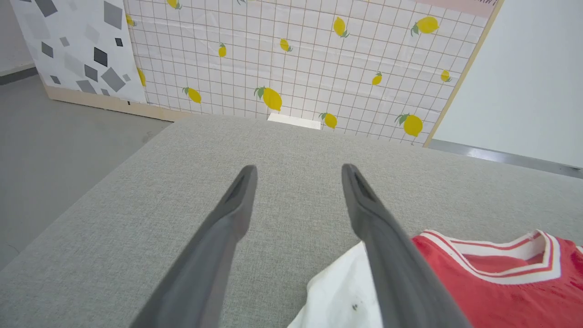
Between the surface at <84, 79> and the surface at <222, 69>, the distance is 0.673 m.
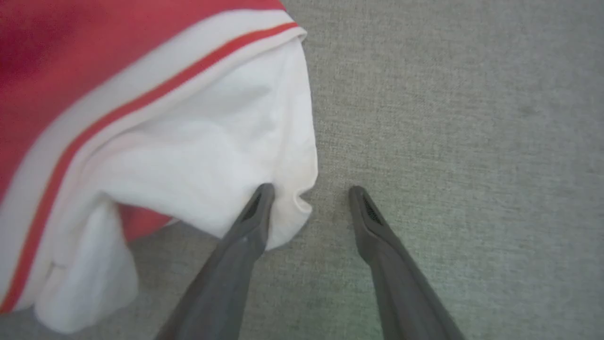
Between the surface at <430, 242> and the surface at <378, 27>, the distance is 0.106 m.
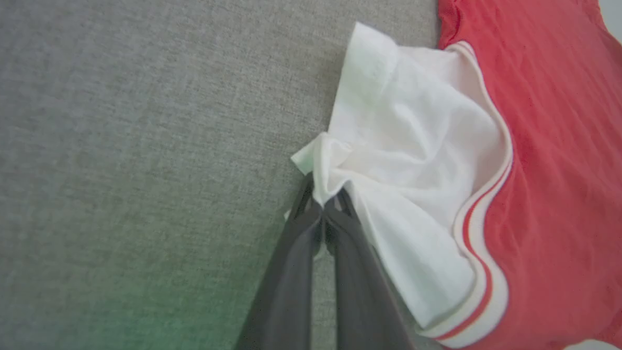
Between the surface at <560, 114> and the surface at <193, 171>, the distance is 0.263 m.
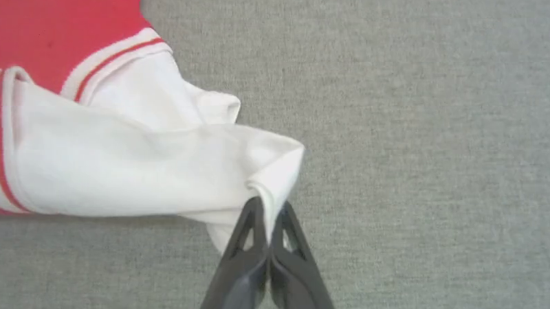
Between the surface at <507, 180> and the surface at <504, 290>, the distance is 0.049 m.
